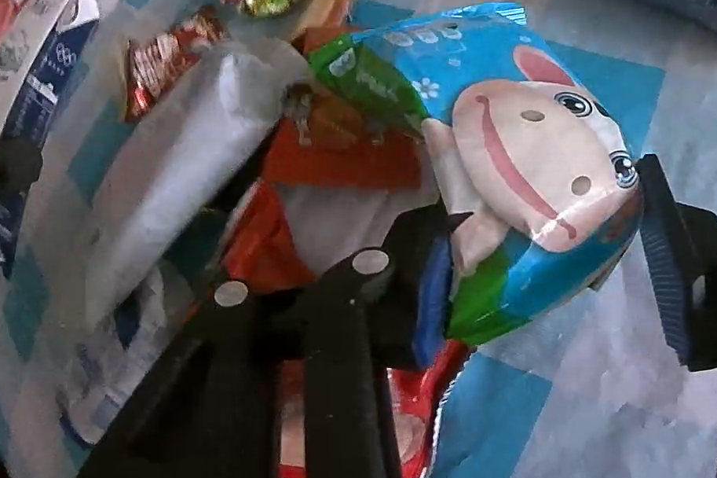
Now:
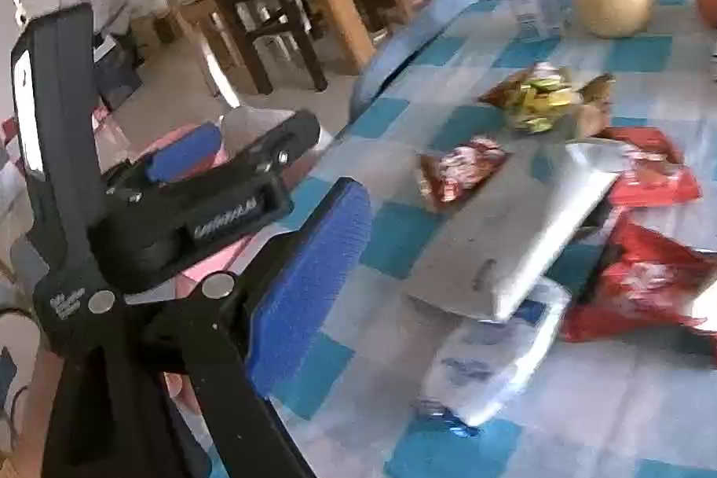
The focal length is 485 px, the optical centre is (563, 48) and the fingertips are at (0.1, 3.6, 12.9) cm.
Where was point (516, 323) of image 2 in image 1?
[112, 338]
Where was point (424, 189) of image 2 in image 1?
[123, 89]
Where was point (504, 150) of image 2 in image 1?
[214, 42]
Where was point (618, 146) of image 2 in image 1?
[289, 71]
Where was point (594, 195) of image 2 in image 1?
[227, 156]
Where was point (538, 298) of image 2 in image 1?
[140, 308]
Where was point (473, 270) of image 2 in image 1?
[87, 239]
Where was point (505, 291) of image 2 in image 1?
[93, 289]
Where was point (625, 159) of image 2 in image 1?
[294, 95]
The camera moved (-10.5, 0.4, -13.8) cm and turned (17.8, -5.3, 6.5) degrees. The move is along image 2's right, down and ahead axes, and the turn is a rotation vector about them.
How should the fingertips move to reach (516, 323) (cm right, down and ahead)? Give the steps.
Same point in image 1: (112, 338)
Lens distortion: too large to triangulate
Estimated depth: about 20.0 cm
Right of the camera: about -2.2 cm
Down from the camera: about 12.9 cm
From the fingertips = (right, down, depth) - fingertips = (-2.2, 12.9, 20.0) - (0.1, 3.6, 12.9) = (-2.3, 9.3, 7.1) cm
Between the fingers? no
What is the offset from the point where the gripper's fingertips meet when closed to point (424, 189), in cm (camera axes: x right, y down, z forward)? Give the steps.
Same point in image 1: (123, 89)
Lens distortion: too large to triangulate
Estimated depth: about 30.3 cm
Right of the camera: about -9.2 cm
Down from the camera: about 9.3 cm
From the fingertips = (right, down, depth) - fingertips = (-9.2, 9.3, 30.3) - (0.1, 3.6, 12.9) = (-9.3, 5.7, 17.4) cm
Between the fingers? no
